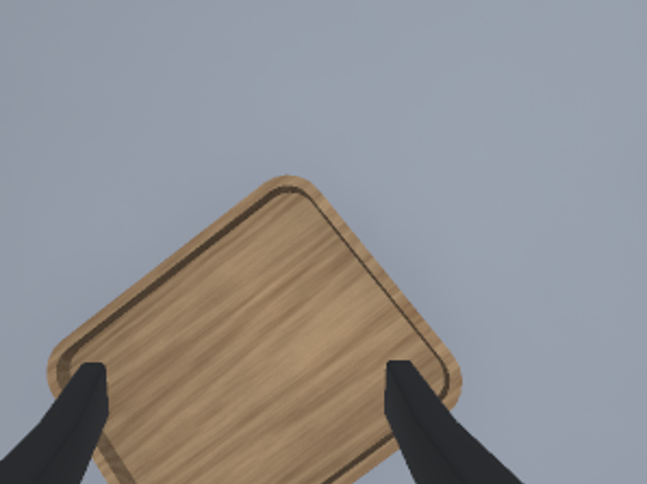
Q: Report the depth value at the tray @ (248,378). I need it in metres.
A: 0.234 metres.
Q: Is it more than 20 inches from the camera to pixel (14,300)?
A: Nope.
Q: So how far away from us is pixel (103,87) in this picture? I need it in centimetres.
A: 25.6 centimetres.
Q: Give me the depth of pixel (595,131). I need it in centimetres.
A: 24.6 centimetres.
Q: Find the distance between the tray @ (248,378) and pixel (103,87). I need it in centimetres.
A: 14.1 centimetres.
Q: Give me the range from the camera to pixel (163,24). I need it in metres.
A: 0.259 metres.
